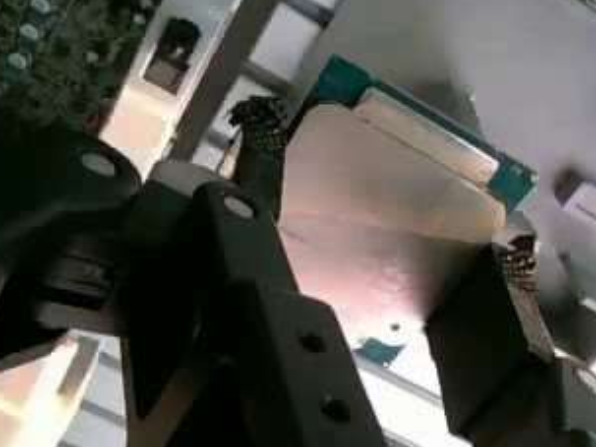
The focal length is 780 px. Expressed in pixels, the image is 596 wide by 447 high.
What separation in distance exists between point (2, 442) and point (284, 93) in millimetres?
206

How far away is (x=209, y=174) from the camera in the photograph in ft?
0.42

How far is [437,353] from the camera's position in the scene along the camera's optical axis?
0.15m

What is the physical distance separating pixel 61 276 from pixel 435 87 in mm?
298

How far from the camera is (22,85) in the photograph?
369 millimetres

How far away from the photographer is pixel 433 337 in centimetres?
15.3

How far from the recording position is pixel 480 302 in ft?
0.47

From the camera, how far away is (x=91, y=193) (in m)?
0.10

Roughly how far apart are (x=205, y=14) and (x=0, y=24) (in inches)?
7.59

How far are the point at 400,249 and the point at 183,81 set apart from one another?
0.298 feet

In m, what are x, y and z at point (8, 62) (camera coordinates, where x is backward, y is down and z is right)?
(-0.359, -0.073, -0.130)

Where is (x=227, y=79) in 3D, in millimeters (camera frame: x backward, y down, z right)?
(-368, -66, -33)

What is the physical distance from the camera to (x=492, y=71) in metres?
0.37

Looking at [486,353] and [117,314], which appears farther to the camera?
[486,353]

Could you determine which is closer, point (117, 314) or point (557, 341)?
point (117, 314)

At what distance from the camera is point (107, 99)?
0.37 m

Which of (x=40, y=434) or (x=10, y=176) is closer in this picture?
(x=10, y=176)

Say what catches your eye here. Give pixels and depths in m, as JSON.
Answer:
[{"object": "cpu", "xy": [398, 203], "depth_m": 0.142}]
